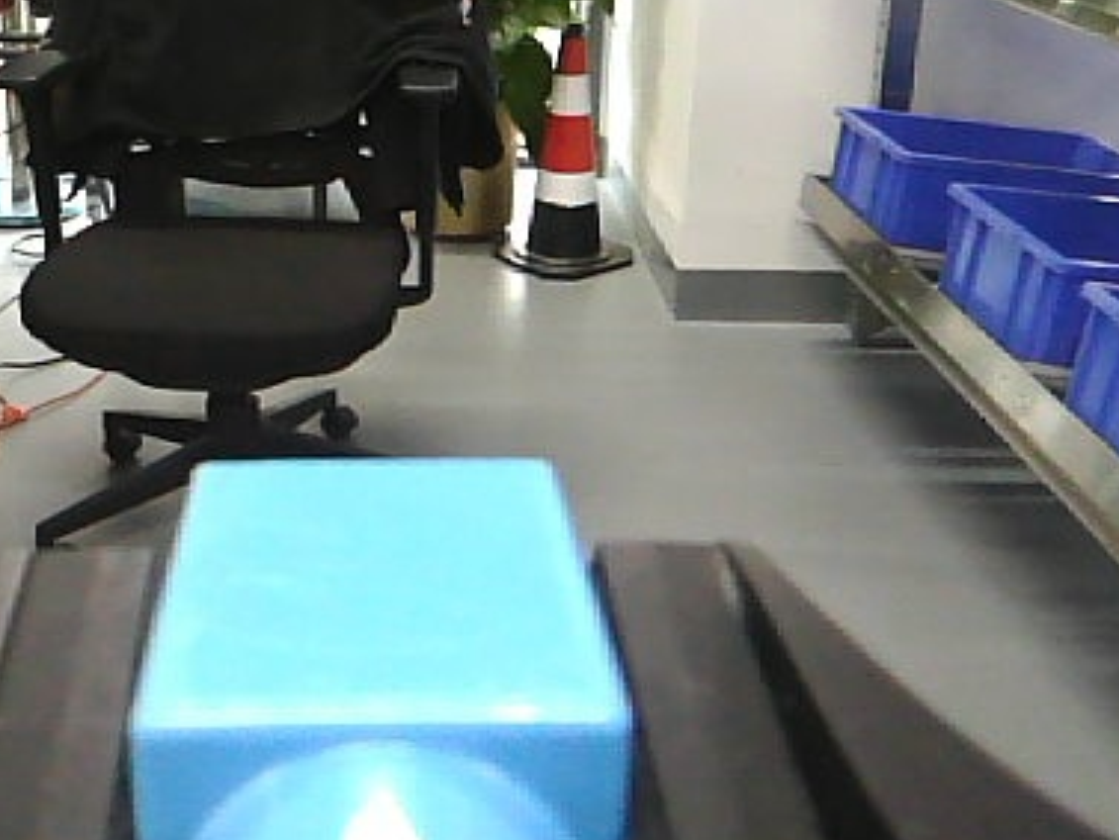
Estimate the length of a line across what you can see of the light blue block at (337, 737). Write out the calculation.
Actual span ≈ 2.8 cm
Endpoints: (132, 737), (630, 737)
Apparent span = 630 - 132 = 498 px
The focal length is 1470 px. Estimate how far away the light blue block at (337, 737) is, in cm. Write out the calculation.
Depth = focal length · actual span / apparent span = 1470 · 2.8 / 498 = 8.3 cm
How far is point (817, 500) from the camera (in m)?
2.23
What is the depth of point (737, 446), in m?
2.39
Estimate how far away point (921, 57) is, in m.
2.69
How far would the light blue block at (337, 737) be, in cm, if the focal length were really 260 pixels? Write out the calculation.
Depth = focal length · actual span / apparent span = 260 · 2.8 / 498 = 1.5 cm
